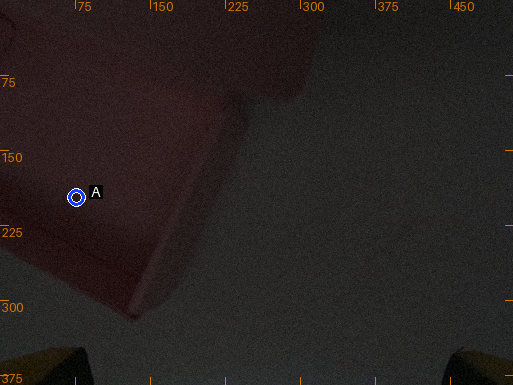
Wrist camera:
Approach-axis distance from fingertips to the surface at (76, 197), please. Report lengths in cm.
16.4 centimetres in the pointing direction.
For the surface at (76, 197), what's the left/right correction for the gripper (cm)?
Around 10.7 centimetres left.
